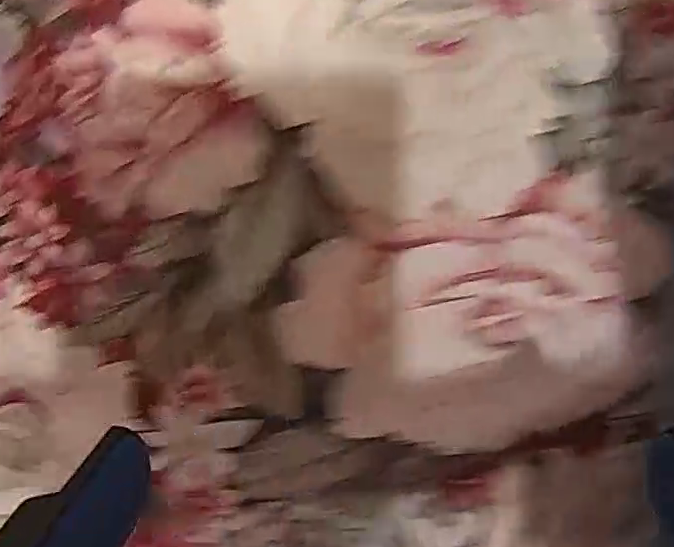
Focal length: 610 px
Is distance camera to the blurred rose-patterned cloth at (208, 111) smaller than 15 inches? -> Yes.
The point at (328, 316) is how far from the camera? Answer in a sentence. -> The point at (328, 316) sits about 6.4 inches away.
Tell me the distance from the viewpoint to the point at (179, 206). Tell me briefly. -> 6.5 inches.
dist the blurred rose-patterned cloth at (208, 111) to the point at (428, 544)? Tell me briefly. -> Roughly 5.2 inches.
Depth of the point at (428, 544) from the viewer? Tell me briefly. -> Around 6.0 inches.
the depth at the point at (559, 271)? Answer in a sentence. -> Its depth is about 6.5 inches.
